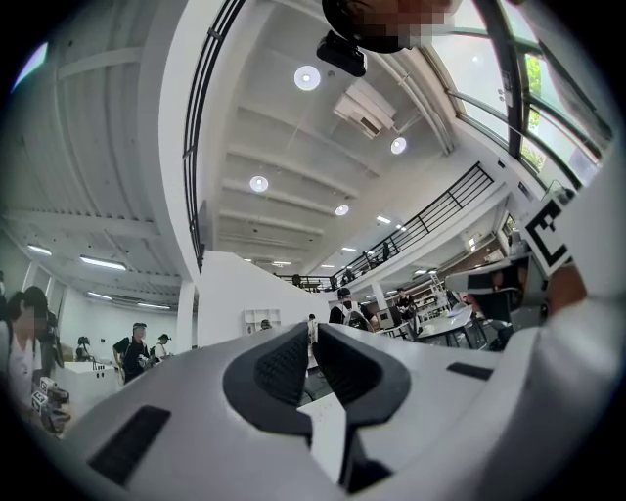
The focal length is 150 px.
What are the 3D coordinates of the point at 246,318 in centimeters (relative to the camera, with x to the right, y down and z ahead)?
(-179.7, 183.7, 360.2)

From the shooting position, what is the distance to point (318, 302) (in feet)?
17.77

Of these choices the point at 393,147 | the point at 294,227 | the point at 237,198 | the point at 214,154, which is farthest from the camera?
the point at 294,227

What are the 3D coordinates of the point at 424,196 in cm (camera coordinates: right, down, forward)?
(455.3, -225.2, 507.8)

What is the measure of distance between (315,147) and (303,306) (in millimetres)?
5704

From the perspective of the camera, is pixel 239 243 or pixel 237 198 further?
pixel 239 243

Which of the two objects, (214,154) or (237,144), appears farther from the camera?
(237,144)

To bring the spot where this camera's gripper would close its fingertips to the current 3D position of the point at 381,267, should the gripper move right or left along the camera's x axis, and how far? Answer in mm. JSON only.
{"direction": "right", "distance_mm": 2784}

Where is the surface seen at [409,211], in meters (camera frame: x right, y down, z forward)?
(4.179, -1.699, 5.701)

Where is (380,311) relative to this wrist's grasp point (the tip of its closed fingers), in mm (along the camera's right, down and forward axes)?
(1735, 1527, 3370)

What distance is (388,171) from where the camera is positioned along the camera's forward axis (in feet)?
19.03

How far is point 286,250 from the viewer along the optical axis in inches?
401.89

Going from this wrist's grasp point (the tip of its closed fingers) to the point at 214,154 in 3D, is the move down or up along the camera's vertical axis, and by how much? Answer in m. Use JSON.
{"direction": "up", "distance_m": 2.488}

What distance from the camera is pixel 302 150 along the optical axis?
15.538 feet

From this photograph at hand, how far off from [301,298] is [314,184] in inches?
191.83

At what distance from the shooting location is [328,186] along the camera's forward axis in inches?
257.02

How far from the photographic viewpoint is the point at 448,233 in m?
3.80

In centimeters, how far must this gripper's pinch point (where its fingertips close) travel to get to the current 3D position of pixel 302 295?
529.6

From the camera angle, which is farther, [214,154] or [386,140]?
[386,140]

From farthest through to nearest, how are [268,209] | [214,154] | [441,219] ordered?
[268,209] > [441,219] > [214,154]

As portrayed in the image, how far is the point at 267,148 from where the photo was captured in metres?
4.42

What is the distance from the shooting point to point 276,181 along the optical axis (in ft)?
18.97

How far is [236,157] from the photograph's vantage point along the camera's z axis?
14.615 ft

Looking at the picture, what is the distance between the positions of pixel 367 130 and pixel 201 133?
4.17m

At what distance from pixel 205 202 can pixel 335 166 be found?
16.359 ft

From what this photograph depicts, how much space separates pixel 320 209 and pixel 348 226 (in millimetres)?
1851

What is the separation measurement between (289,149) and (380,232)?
7062 millimetres
